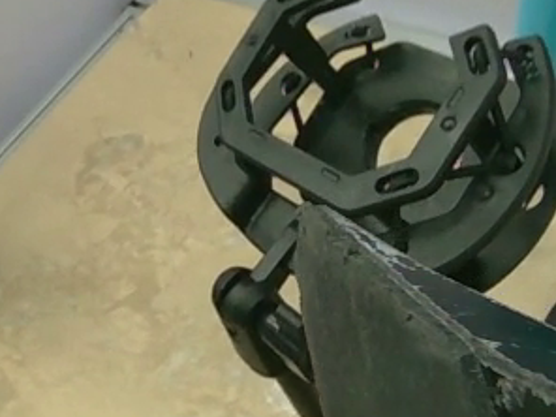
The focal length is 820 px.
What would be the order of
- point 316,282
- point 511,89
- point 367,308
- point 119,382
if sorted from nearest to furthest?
1. point 367,308
2. point 316,282
3. point 511,89
4. point 119,382

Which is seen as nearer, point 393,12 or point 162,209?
point 162,209

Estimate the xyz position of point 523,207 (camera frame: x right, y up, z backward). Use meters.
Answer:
(0.059, 0.001, -0.219)

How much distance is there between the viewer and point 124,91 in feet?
2.375

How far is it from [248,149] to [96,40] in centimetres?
64.0

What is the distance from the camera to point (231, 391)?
53.6cm

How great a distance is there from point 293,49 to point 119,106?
477mm

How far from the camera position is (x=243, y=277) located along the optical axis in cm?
24.8

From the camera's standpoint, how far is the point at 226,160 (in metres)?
0.255

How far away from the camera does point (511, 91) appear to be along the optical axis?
0.730 feet

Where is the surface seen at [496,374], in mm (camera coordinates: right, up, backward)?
(19, -14, -79)

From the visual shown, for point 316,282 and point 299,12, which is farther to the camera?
point 299,12

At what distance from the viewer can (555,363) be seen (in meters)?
0.082

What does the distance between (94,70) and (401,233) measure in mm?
583

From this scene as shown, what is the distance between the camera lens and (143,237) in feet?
2.043

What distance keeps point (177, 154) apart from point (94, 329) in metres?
0.161

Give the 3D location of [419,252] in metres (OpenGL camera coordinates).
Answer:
(0.034, -0.010, -0.218)

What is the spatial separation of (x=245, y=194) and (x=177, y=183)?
1.317 ft

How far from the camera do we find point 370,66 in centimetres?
28.7

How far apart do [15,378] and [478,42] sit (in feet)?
1.522

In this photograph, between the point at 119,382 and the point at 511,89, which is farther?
the point at 119,382

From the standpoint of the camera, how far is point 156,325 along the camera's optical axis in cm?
57.5

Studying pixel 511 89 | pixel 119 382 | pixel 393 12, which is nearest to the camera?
pixel 511 89
